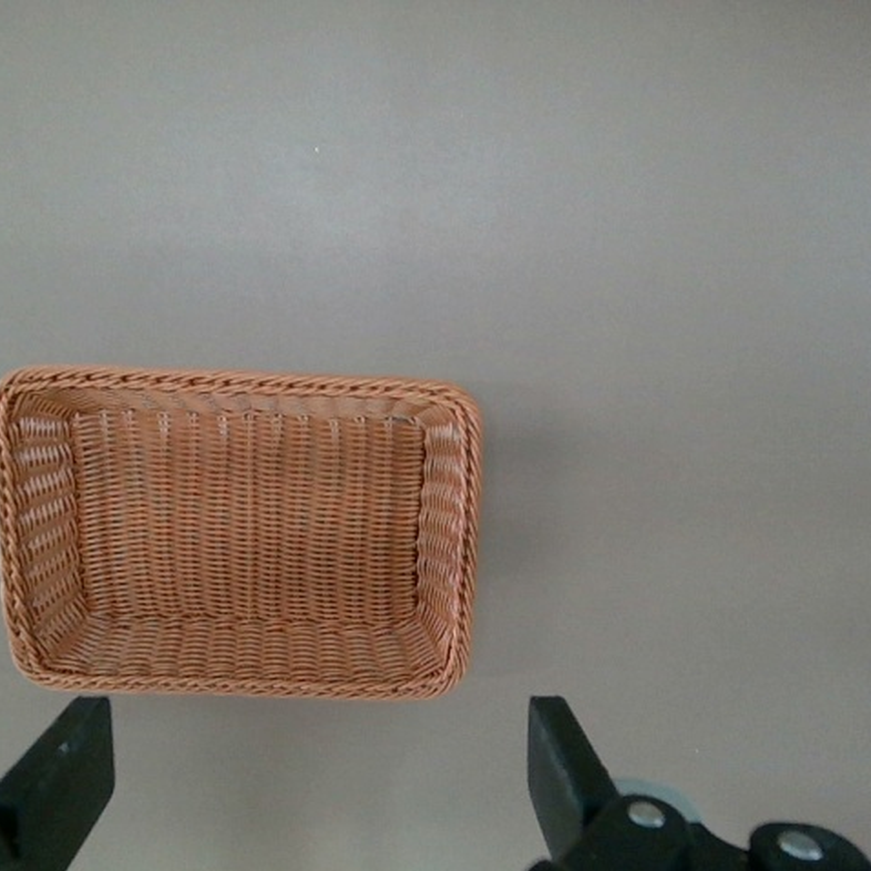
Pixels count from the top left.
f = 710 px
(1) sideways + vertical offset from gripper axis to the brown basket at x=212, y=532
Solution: It's 113 mm to the left and 43 mm down.
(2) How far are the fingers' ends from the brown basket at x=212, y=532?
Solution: The brown basket is 415 mm away.
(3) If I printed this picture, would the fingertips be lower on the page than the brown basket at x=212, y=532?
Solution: Yes.
